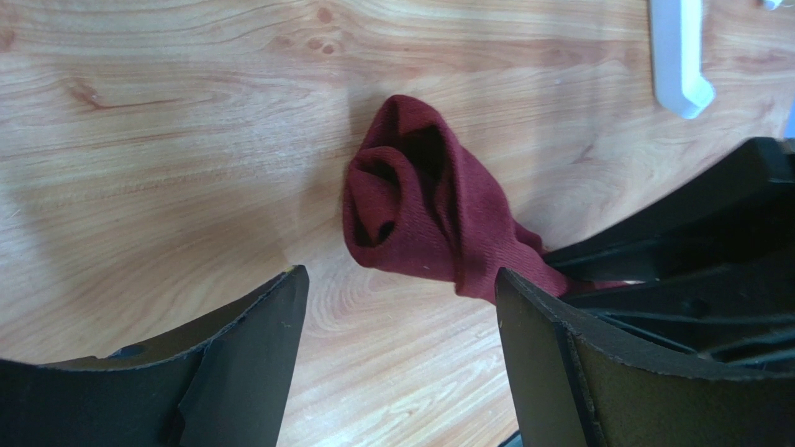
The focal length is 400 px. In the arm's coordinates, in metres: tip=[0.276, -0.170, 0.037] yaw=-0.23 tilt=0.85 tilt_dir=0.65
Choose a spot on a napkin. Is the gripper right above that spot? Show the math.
Napkin: pixel (410, 205)
Spot straight below the gripper: (398, 277)
Offset right in the image ≈ 0.003 m
Offset up in the image ≈ 0.027 m
Image right, in the arm's axes = (cos(yaw), sin(yaw)) = (cos(-0.23), sin(-0.23)) = (0.974, -0.228)
Image up, in the arm's axes = (-sin(yaw), cos(yaw)) = (0.228, 0.974)
Move = offset right × image right + offset up × image up = 0.003 × (0.974, -0.228) + 0.027 × (0.228, 0.974) = (0.009, 0.026) m
Goal = tip + move = (0.276, -0.170) + (0.009, 0.026) = (0.285, -0.144) m
Length of the move = √(0.009² + 0.026²) = 0.028 m
Lined up (within 0.02 m)? 0.028 ≥ 0.02, so no
